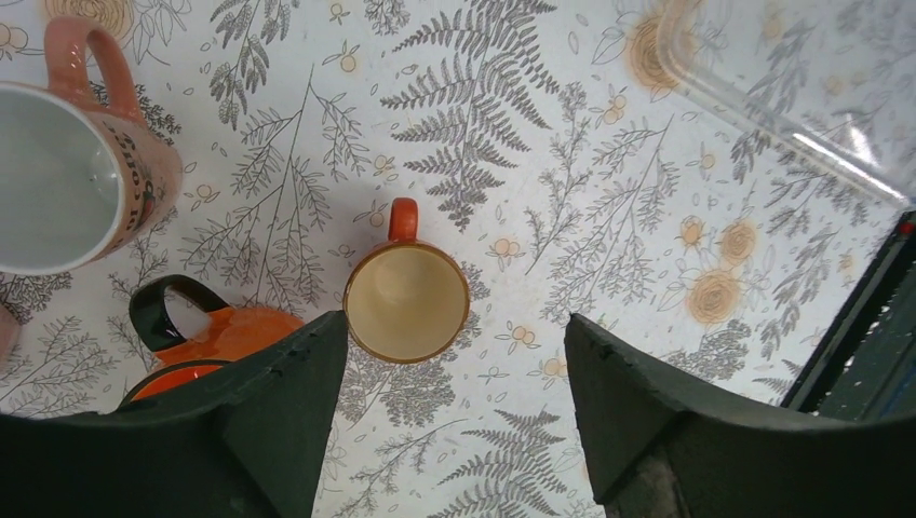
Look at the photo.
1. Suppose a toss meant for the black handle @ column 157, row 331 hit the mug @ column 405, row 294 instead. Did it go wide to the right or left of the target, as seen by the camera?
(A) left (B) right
B
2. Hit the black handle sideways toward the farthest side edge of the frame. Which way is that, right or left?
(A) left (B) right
B
